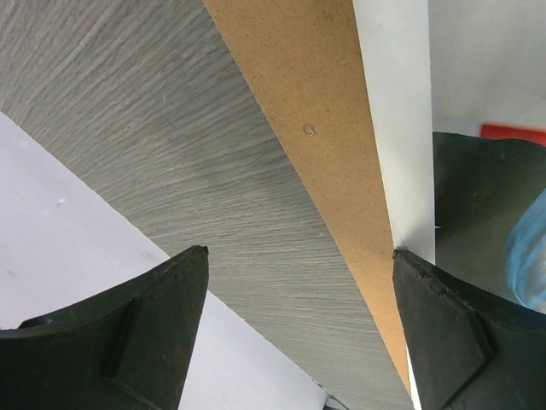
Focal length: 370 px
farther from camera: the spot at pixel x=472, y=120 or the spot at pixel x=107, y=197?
The spot at pixel x=107, y=197.

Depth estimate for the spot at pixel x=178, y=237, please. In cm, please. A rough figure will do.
24 centimeters.

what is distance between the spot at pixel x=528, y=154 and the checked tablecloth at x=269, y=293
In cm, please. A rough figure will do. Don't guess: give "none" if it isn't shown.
none

